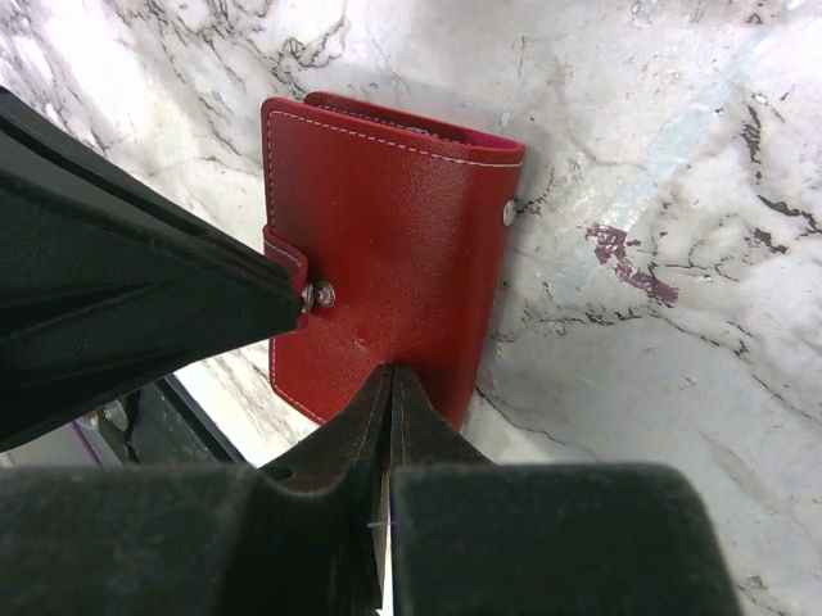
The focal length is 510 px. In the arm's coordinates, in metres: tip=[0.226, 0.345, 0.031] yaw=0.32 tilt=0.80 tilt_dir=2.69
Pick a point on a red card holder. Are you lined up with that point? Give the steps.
Red card holder: at (387, 198)
Going straight down, the gripper lands at: (432, 354)
Gap right in the picture ~ 0.003 m
Gap up in the picture ~ 0.053 m
Picture right, in the arm's axes = (cos(yaw), sin(yaw)) = (cos(0.32), sin(0.32)) = (0.949, 0.315)
Picture up, in the arm's axes = (-sin(yaw), cos(yaw)) = (-0.315, 0.949)
Move = gap right * picture right + gap up * picture up = 0.003 * (0.949, 0.315) + 0.053 * (-0.315, 0.949) = (-0.014, 0.051) m
Goal = tip + move = (0.226, 0.345) + (-0.014, 0.051) = (0.212, 0.396) m
Distance to move = sqrt((-0.014)**2 + 0.051**2) = 0.053 m
Lined up (within 0.02 m)? 0.053 >= 0.02, so no
